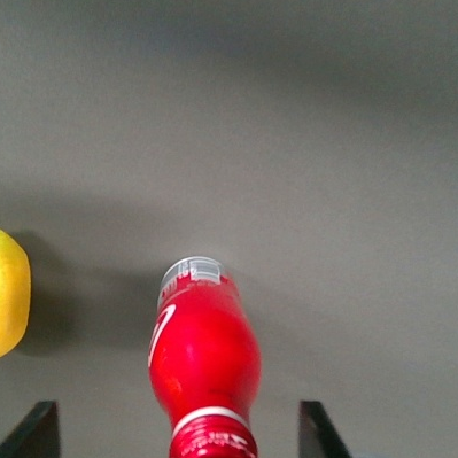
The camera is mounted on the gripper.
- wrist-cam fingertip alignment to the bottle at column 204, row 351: right: 0.4 inches, up: 0.7 inches
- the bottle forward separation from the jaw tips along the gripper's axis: 0.6 inches
